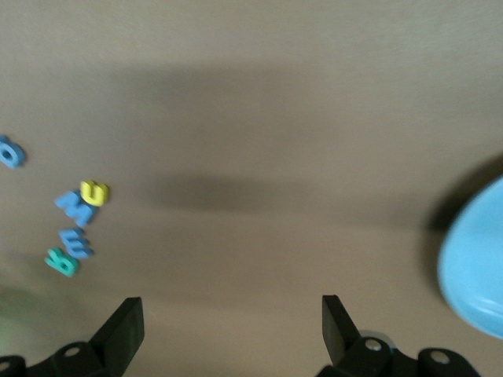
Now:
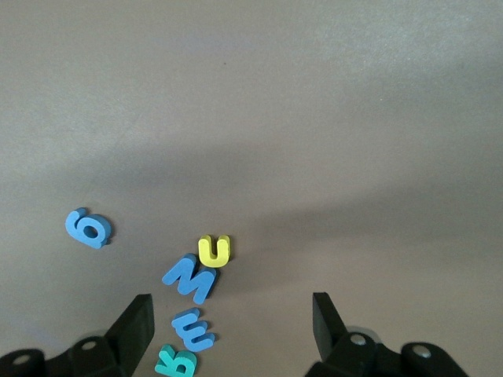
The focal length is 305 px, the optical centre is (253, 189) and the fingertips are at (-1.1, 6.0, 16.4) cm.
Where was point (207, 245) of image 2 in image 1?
[87, 187]
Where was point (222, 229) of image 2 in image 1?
[106, 177]
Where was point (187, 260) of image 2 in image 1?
[72, 193]
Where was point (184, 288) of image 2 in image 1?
[69, 212]
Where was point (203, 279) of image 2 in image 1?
[83, 210]
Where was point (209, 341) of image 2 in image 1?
[85, 253]
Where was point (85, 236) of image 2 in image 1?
[3, 157]
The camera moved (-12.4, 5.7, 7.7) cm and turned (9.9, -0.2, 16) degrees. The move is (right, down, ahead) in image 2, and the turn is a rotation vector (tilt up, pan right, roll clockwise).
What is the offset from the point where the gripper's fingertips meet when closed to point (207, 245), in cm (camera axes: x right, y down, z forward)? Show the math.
In image 1: (87, 187)
Lens distortion: small
With the camera's turn undone = (87, 187) rotated by (-9.9, 0.2, -16) degrees = (97, 287)
Shift in x = 97 − 207 = -110 px
Pixels from centre = 97 − 253 = -156 px
Depth = (focal length × move right − pixels from centre × move ahead) ÷ shift = (305 × (-12.4) − (-156) × 7.7) ÷ (-110) = (-3782 − (-1201.2)) ÷ (-110) = -2580.8 ÷ (-110) = 23.5 cm
Right of the camera = (x − centre x) × depth ÷ focal length = (207 − 253) × 23.5 ÷ 305 = -3.5 cm
Down from the camera = (y − centre y) × depth ÷ focal length = (245 − 189) × 23.5 ÷ 305 = 4.3 cm
Offset = (right, down, depth) − fingertips = (-3.5, 4.3, 23.5) − (-1.1, 6.0, 16.4) = (-2.4, -1.7, 7.1) cm
Is that point where the fingertips would close? no
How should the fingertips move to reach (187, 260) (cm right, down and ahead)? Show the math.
In image 1: (72, 193)
Lens distortion: small
With the camera's turn undone = (72, 193) rotated by (-9.9, 0.2, -16) degrees = (83, 297)
Shift in x = 83 − 187 = -104 px
Pixels from centre = 83 − 253 = -170 px
Depth = (focal length × move right − pixels from centre × move ahead) ÷ shift = (305 × (-12.4) − (-170) × 7.7) ÷ (-104) = (-3782 − (-1309)) ÷ (-104) = -2473 ÷ (-104) = 23.8 cm
Right of the camera = (x − centre x) × depth ÷ focal length = (187 − 253) × 23.8 ÷ 305 = -5.2 cm
Down from the camera = (y − centre y) × depth ÷ focal length = (260 − 189) × 23.8 ÷ 305 = 5.5 cm
Offset = (right, down, depth) − fingertips = (-5.2, 5.5, 23.8) − (-1.1, 6.0, 16.4) = (-4.1, -0.5, 7.4) cm
Is that point where the fingertips would close? no
